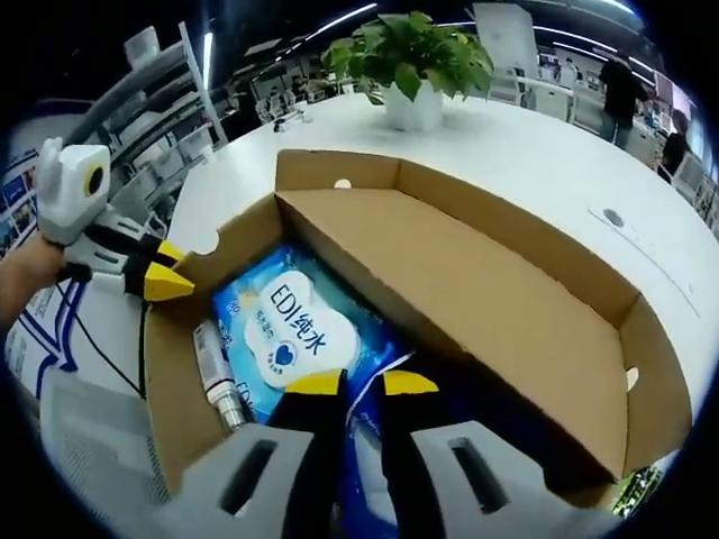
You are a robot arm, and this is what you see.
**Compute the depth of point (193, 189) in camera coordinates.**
66.4 cm

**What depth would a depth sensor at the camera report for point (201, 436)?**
9.9 cm

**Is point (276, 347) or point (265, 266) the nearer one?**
point (276, 347)

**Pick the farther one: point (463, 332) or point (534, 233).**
point (534, 233)

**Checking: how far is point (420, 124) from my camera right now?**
45.8 cm

